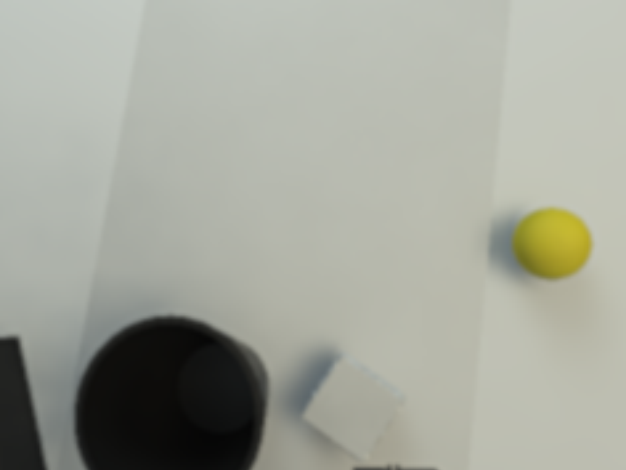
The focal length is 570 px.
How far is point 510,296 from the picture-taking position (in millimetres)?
298

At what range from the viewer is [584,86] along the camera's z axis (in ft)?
1.023

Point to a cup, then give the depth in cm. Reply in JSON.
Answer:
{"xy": [171, 418], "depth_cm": 27.8}

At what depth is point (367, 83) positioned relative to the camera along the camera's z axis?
0.319 metres

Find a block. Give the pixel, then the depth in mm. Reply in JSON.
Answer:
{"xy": [354, 407], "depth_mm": 261}

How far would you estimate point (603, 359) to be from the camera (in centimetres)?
29.2

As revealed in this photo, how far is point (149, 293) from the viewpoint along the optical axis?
1.013ft

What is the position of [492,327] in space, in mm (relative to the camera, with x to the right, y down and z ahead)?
(89, 46, 297)

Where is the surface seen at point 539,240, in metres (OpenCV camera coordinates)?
(0.102, 0.002, 0.270)

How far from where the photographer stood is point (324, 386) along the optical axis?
0.864ft

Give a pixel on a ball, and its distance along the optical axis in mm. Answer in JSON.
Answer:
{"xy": [553, 242], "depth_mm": 268}

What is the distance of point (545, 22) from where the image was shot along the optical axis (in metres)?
0.318

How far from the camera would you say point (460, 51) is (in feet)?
1.044
